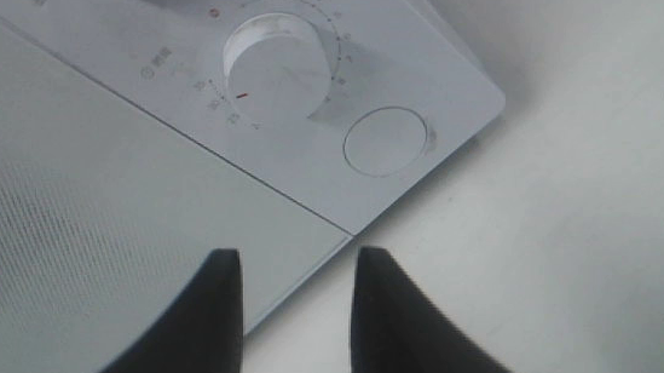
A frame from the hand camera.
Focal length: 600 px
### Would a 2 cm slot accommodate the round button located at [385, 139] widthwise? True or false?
false

